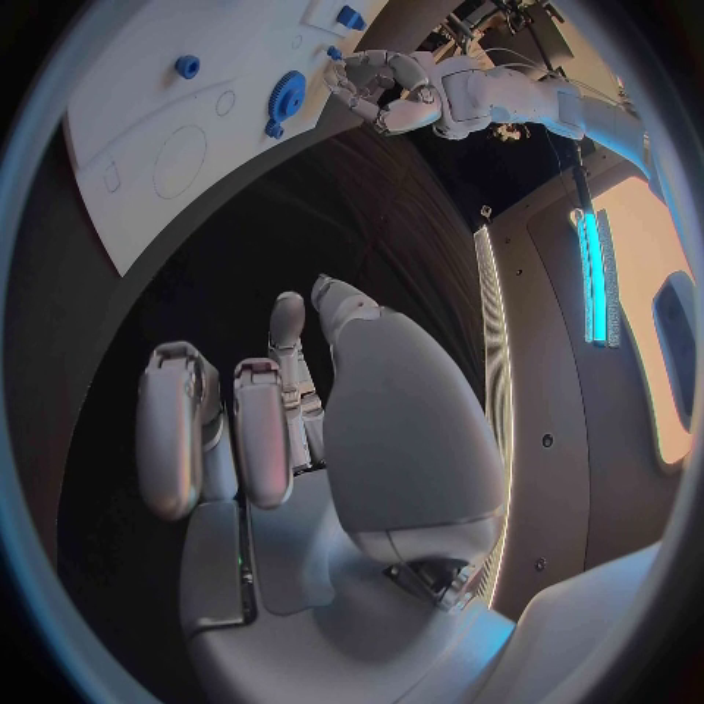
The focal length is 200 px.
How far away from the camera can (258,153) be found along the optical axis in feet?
0.722

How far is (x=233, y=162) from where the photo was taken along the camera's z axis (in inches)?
7.27
